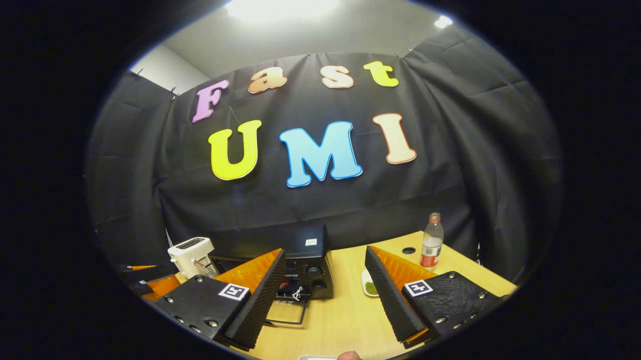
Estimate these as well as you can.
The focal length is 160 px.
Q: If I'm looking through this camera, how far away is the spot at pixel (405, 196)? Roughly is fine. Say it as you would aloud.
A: Sixty-six centimetres.
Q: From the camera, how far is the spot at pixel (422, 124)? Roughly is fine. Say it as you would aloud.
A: Sixty-seven centimetres.
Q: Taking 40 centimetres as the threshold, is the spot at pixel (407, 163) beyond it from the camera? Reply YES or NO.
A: YES.
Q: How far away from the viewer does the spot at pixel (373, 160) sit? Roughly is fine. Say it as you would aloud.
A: Sixty-eight centimetres.
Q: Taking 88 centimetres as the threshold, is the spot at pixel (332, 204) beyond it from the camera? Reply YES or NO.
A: NO.
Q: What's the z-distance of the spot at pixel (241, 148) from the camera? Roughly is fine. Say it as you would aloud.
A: Seventy centimetres.
